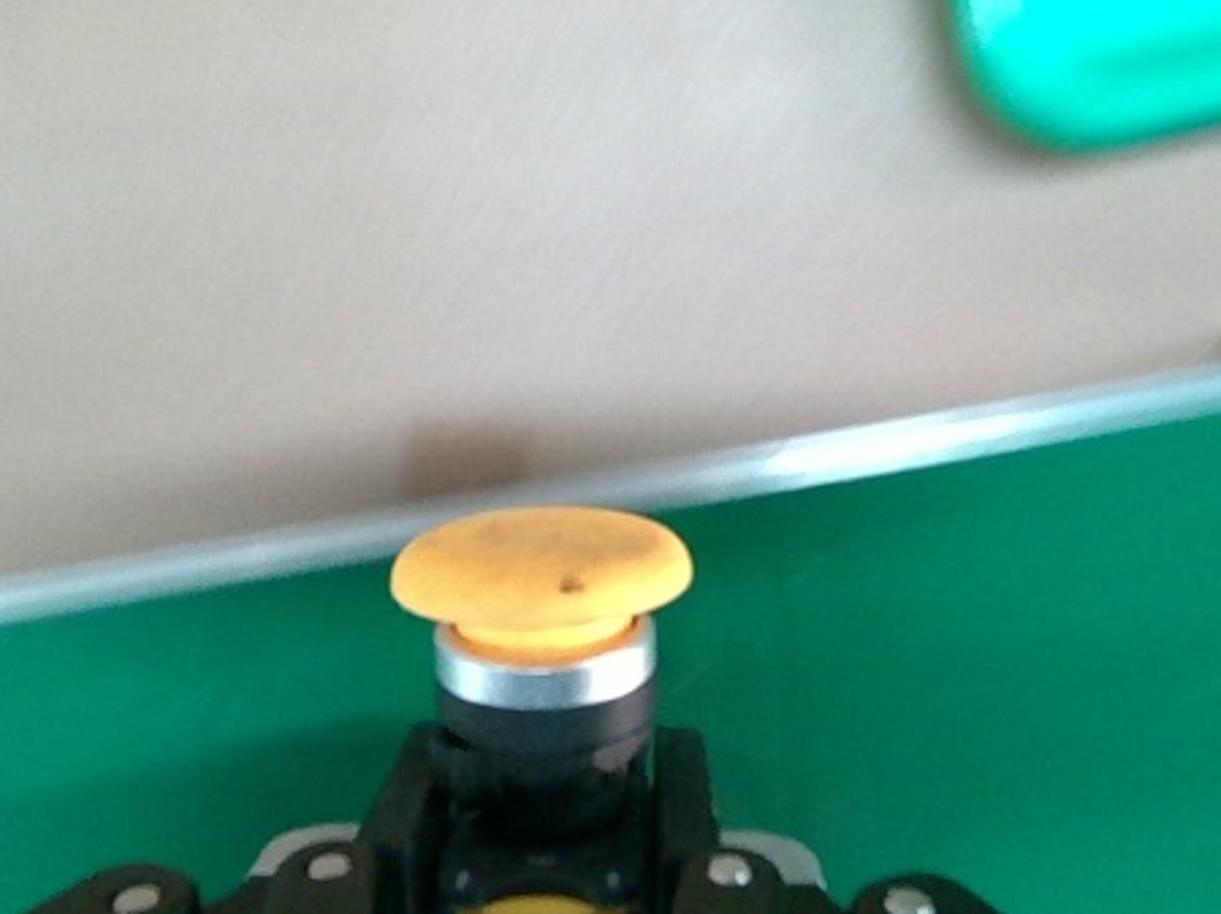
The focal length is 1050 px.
Q: Measure longest side of the yellow-orange cap at column 544, row 584. (Unit: metres)
A: 0.038
